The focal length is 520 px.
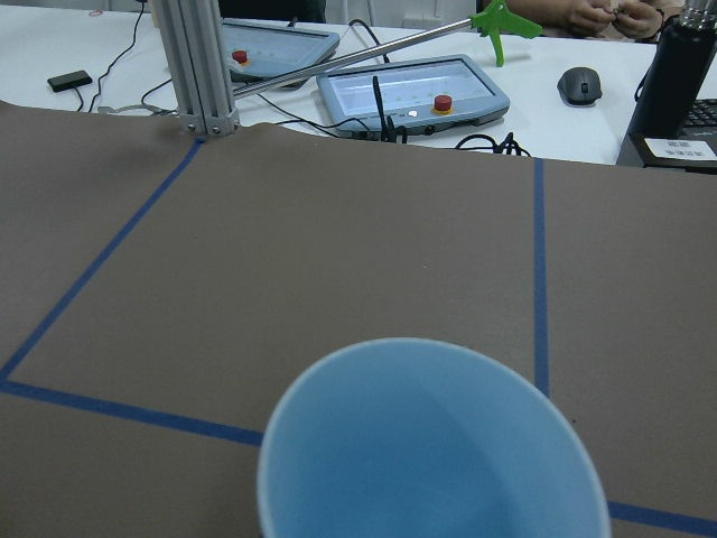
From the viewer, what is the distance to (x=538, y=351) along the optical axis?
1.345ft

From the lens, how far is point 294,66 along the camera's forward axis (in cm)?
96.4

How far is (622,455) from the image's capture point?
13.65 inches

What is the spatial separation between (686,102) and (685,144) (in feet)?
0.202

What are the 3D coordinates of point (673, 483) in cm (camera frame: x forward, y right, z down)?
(33.3, 20.4, 14.0)

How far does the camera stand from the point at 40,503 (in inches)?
12.95

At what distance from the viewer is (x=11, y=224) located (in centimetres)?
53.4

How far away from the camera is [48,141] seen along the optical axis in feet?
2.132

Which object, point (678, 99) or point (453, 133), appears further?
point (453, 133)

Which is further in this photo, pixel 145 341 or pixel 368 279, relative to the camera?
pixel 368 279

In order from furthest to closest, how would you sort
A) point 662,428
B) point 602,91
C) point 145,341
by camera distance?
point 602,91, point 145,341, point 662,428

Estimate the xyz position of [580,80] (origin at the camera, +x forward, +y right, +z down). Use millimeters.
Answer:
(916, 394, -332)

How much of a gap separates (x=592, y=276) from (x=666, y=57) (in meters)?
0.427

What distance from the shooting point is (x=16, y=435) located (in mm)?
364

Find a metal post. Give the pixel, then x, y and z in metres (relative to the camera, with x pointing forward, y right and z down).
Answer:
(197, 67), at (0.596, -0.186, -0.230)

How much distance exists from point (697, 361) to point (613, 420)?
0.097 metres

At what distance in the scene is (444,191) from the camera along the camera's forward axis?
1.856 ft

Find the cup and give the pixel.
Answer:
[431,448]

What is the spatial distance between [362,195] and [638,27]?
97.5 centimetres
